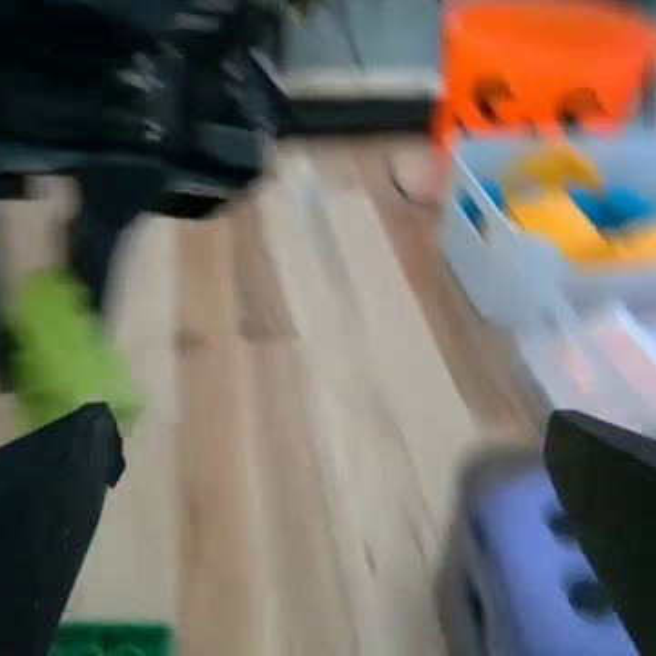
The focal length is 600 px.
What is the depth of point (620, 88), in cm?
45.2
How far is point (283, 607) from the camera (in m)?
0.27
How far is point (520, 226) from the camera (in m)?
0.39
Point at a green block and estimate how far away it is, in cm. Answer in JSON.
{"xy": [68, 365], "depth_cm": 16.9}
